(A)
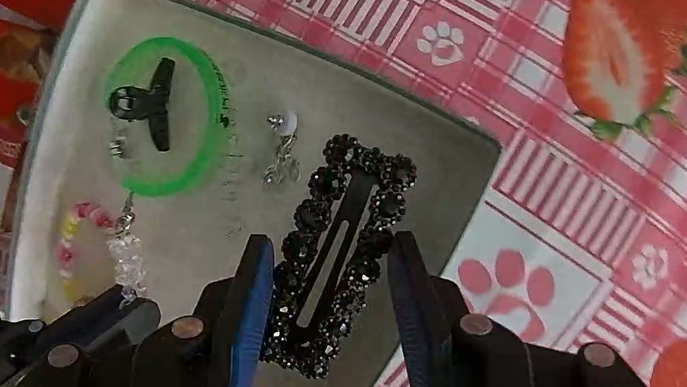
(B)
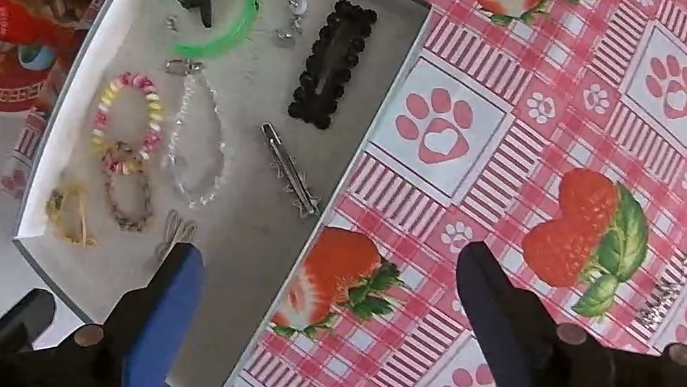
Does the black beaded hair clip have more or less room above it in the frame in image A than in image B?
more

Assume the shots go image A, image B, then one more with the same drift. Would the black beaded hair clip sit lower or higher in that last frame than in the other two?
higher

